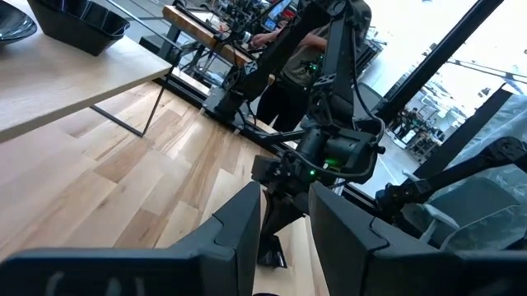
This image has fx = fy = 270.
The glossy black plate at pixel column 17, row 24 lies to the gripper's left.
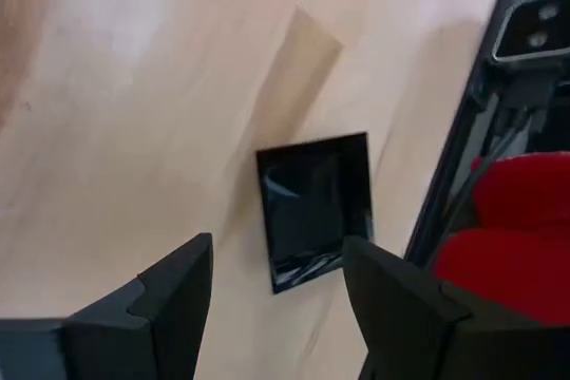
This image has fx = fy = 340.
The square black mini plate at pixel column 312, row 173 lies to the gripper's right.
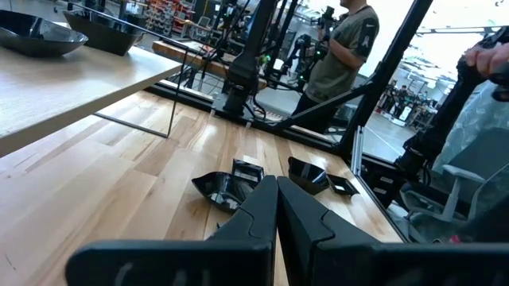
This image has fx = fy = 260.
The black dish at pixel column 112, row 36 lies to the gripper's left.
